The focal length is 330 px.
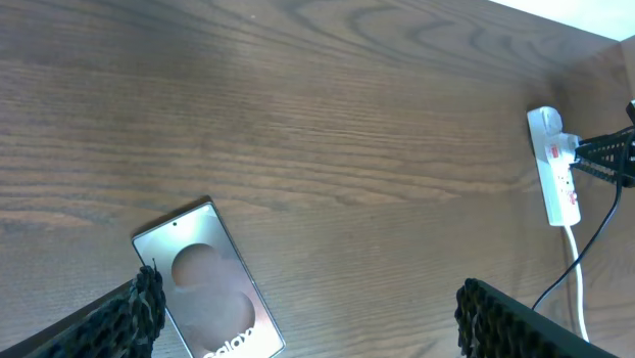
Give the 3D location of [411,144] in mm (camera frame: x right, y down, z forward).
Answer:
(130, -47, 459)

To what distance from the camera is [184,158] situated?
32.6 centimetres

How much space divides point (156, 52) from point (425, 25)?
0.39 m

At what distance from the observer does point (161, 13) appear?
340 mm

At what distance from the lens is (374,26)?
46.7 cm

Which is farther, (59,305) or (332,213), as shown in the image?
(332,213)

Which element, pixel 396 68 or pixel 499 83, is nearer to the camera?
pixel 396 68

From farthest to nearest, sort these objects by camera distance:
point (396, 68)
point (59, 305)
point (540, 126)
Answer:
point (540, 126) → point (396, 68) → point (59, 305)

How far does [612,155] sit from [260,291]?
1.719ft

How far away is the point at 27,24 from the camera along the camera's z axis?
0.29 metres

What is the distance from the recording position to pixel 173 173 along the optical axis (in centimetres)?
31.9

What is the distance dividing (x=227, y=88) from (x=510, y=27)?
563mm

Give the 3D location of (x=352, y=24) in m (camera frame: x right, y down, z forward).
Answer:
(0.048, -0.210, 0.449)

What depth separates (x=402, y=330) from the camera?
0.40m

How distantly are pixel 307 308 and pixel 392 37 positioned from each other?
383 mm

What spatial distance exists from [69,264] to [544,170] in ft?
2.20

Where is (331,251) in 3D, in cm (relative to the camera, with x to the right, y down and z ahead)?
(1.6, 8.2, 37.8)

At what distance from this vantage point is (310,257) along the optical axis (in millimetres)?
366

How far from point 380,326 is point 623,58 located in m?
0.92

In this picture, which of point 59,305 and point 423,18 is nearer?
point 59,305

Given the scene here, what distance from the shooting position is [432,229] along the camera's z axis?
449 mm

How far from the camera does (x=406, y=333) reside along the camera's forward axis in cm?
40.3

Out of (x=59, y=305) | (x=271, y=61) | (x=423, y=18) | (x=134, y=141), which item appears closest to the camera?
(x=59, y=305)
